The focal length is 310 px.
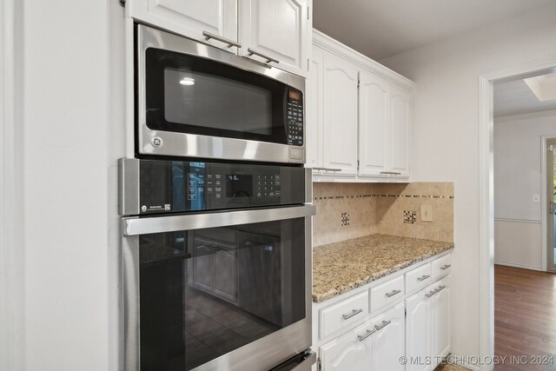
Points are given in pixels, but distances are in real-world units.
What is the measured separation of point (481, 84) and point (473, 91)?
0.06 metres

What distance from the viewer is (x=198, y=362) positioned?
854 millimetres

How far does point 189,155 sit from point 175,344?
0.50 m

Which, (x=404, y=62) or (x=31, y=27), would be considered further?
(x=404, y=62)

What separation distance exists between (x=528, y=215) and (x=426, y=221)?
336 centimetres

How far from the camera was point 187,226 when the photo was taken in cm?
81

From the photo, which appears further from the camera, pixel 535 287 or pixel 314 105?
pixel 535 287

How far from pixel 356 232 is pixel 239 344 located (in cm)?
178

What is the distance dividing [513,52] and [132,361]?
270 centimetres

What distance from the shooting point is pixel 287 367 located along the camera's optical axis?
1.09m

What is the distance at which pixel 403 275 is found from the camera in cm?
179

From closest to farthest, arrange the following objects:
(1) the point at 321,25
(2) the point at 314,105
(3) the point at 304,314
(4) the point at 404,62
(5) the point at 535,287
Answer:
(3) the point at 304,314, (2) the point at 314,105, (1) the point at 321,25, (4) the point at 404,62, (5) the point at 535,287

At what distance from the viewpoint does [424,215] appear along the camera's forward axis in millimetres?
2496

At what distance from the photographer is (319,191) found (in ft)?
7.22

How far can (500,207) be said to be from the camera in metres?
4.89

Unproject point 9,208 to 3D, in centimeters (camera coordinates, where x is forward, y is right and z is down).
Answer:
(58, -51, 4)

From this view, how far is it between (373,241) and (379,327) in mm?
908

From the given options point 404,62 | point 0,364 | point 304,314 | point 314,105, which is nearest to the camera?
point 0,364

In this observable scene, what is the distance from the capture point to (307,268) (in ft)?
3.91

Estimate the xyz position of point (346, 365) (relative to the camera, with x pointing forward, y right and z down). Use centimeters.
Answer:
(139, 31, 82)

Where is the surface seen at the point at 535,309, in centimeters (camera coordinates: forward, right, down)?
(320, 270, 130)

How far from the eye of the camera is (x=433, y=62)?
2.44 meters

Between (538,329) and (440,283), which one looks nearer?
(440,283)
